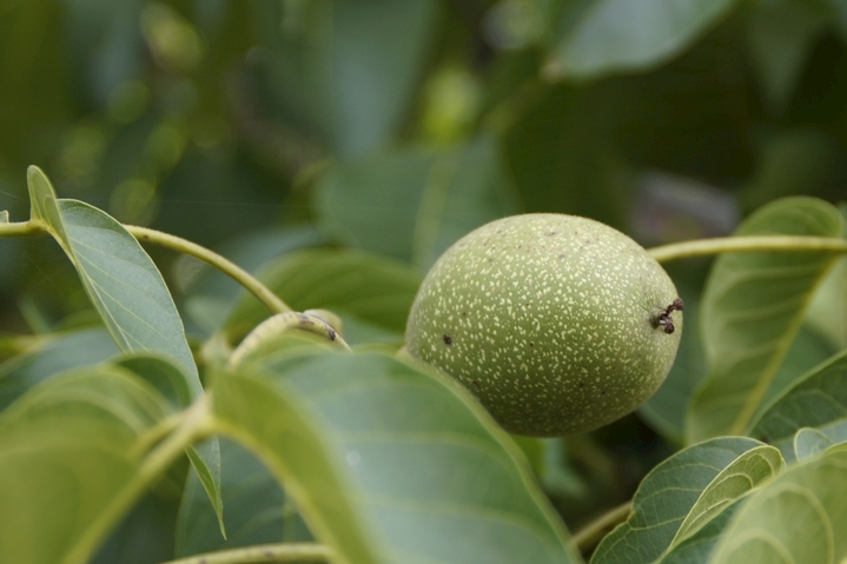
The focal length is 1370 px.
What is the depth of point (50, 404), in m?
0.186
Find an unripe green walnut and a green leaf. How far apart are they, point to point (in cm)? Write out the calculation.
Unripe green walnut: pixel (548, 320), depth ≈ 24.5 cm
Green leaf: pixel (124, 293), depth ≈ 23.0 cm
Offset across the image ≈ 7.2 cm
Depth offset = 24.5 - 23.0 = 1.5 cm
Total distance = √(offset across the image² + depth offset²) = √(7.2² + 1.5²) = 7.4 cm
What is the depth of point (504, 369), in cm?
24.9
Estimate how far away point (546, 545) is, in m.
0.177
